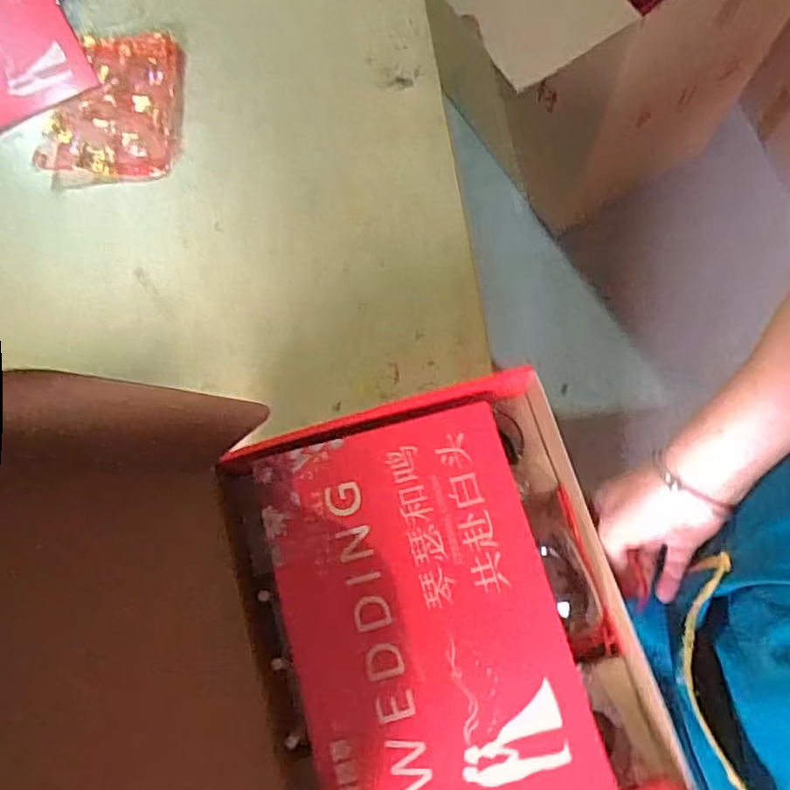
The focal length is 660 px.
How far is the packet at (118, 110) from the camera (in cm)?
77.8
